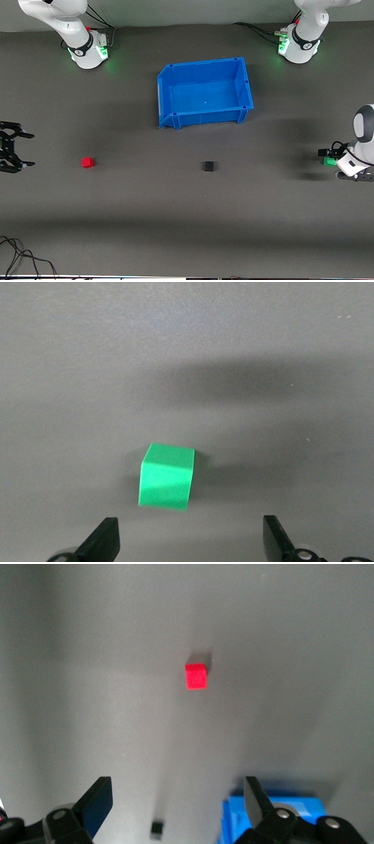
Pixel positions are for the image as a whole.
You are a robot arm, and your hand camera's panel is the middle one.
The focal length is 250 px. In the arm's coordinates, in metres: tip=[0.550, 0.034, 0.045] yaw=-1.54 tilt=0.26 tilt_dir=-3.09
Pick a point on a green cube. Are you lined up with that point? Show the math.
Green cube: at (166, 476)
Spot straight below the gripper: (195, 490)
Gap right in the picture ~ -0.017 m
Gap up in the picture ~ 0.034 m
Picture right, in the arm's axes = (cos(yaw), sin(yaw)) = (cos(-1.54), sin(-1.54)) = (0.031, -1.000)
Picture up, in the arm's axes = (-sin(yaw), cos(yaw)) = (1.000, 0.031)
Move = gap right * picture right + gap up * picture up = -0.017 * (0.031, -1.000) + 0.034 * (1.000, 0.031) = (0.033, 0.018) m
New position = tip + move = (0.550, 0.034) + (0.033, 0.018) = (0.583, 0.052) m
Distance to move = sqrt(0.033**2 + 0.018**2) = 0.038 m
Lined up (within 0.02 m)? 0.038 >= 0.02, so no
